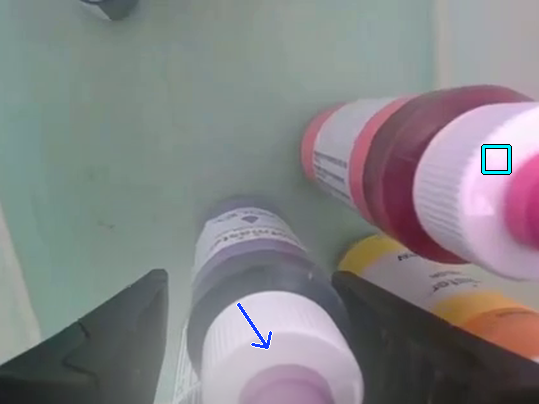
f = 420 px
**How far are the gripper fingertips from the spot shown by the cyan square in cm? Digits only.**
6.5

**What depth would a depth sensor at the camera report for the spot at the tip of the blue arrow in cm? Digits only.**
6.7

